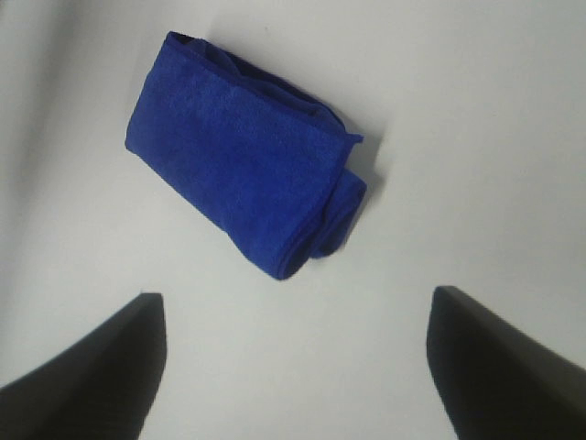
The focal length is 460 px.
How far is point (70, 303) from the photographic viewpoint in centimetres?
40.2

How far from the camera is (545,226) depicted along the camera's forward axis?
272 mm

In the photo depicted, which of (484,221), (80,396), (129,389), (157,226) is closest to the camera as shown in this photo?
(80,396)

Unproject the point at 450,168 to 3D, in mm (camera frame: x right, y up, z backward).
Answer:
(98, 22, -287)

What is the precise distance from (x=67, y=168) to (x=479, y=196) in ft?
1.084

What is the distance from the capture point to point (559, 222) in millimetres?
269

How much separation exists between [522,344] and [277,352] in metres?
0.266

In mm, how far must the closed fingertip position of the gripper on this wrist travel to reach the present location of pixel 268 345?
230

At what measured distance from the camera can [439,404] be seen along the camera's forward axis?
299mm

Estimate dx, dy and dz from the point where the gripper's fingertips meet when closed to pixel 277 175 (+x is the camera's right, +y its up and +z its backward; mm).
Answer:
(-9, 48, -143)

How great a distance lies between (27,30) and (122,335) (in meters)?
0.414

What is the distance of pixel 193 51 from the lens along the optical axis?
0.949 feet

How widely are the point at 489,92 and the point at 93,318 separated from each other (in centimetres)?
35.1

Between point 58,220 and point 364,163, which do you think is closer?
point 364,163

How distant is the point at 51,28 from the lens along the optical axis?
396mm

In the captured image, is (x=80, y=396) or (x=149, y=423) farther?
(x=149, y=423)

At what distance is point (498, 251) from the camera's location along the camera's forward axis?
0.923 feet

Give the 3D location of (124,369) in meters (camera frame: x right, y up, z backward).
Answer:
(-0.034, -0.034, -0.094)

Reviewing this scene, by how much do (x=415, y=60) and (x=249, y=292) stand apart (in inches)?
7.77

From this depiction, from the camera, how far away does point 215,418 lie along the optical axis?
0.357 metres

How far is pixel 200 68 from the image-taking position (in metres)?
0.281

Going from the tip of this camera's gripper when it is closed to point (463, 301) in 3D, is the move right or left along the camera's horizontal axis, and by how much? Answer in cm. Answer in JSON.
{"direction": "right", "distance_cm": 4.0}

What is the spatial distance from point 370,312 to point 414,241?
0.187 ft

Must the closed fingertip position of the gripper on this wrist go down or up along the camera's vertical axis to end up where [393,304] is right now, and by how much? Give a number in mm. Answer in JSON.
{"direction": "down", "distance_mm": 36}

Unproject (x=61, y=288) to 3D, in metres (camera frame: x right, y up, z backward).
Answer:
(-0.202, -0.073, -0.405)

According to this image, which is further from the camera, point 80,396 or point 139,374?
point 139,374

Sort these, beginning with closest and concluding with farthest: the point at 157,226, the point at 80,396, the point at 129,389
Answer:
the point at 80,396
the point at 129,389
the point at 157,226
